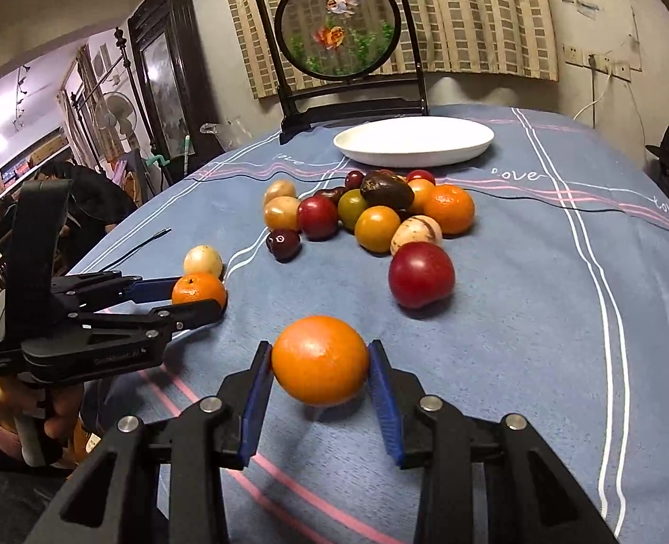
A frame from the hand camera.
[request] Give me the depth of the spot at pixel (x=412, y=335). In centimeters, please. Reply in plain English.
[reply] The depth of the spot at pixel (x=412, y=335) is 16.4 centimeters.
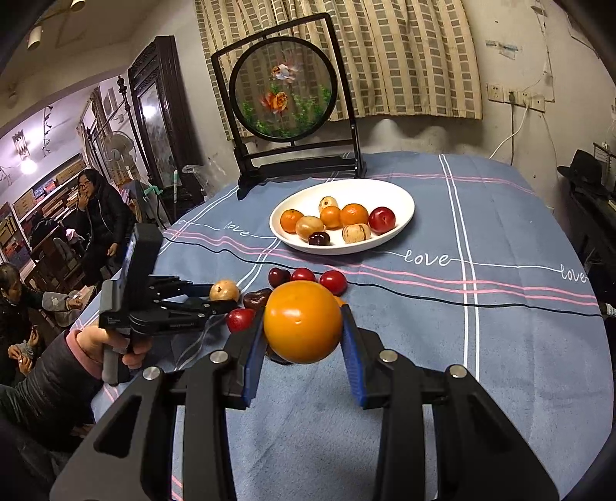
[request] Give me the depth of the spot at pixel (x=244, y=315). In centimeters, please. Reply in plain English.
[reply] The depth of the spot at pixel (x=244, y=315) is 25.0 centimeters.
